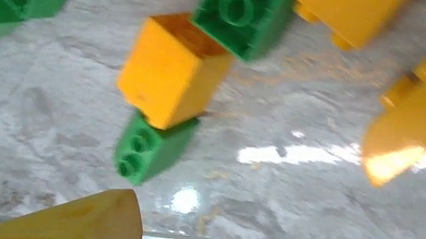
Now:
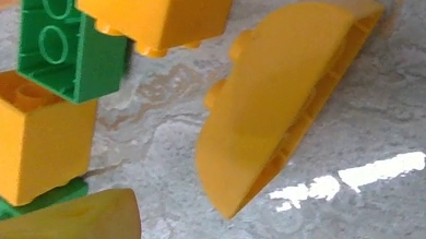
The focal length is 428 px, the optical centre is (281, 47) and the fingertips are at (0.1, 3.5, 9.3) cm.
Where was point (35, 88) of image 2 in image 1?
[196, 36]
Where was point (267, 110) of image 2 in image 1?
out of view
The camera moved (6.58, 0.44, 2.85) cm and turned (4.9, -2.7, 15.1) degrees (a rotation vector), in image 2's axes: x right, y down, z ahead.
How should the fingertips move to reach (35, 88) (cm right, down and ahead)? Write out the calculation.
In image 1: (196, 36)
Lens distortion: small
Corrected for the turn = (196, 36) rotated by (-4.9, 2.7, -15.1) degrees = (221, 92)
Shift in x = 221 - 35 = 186 px
Pixels from centre = 221 - 281 = -60 px
Depth = (focal length * move right - pixels from centre * move ahead) / shift = (428 * 6.58 - (-60) * 2.85) / 186 = (2816.24 - (-171)) / 186 = 2987.24 / 186 = 16.1 cm
Right of the camera = (x - centre x) * depth / focal length = (35 - 281) * 16.1 / 428 = -9.3 cm
Down from the camera = (y - centre y) * depth / focal length = (88 - 47) * 16.1 / 428 = 1.5 cm
Offset = (right, down, depth) - fingertips = (-9.3, 1.5, 16.1) - (0.1, 3.5, 9.3) = (-9.4, -2.0, 6.8) cm
Between the fingers? no
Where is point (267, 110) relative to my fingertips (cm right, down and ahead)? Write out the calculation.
In image 1: out of view, so can't triangulate
Estimated depth: about 10.0 cm
Right of the camera = (x - centre x) * depth / focal length = (267 - 281) * 10.0 / 428 = -0.3 cm
Down from the camera = (y - centre y) * depth / focal length = (110 - 47) * 10.0 / 428 = 1.5 cm
Offset = (right, down, depth) - fingertips = (-0.3, 1.5, 10.0) - (0.1, 3.5, 9.3) = (-0.4, -2.0, 0.7) cm
Between the fingers? maybe
